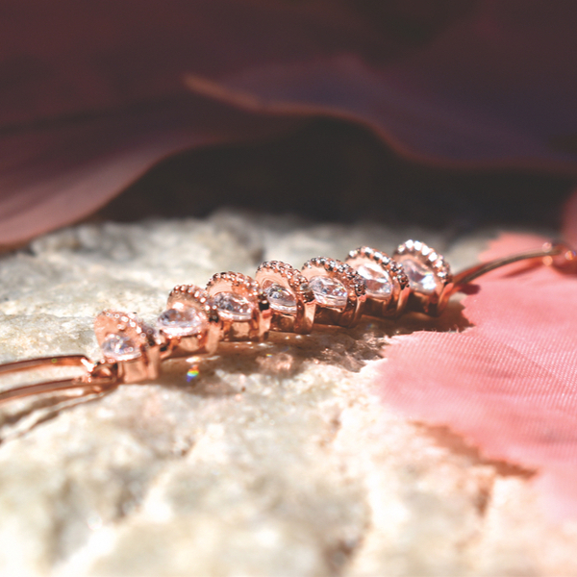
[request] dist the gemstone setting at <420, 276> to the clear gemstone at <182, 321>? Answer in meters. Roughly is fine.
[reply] about 0.02 metres
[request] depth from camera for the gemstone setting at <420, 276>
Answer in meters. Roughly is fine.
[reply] about 0.08 metres
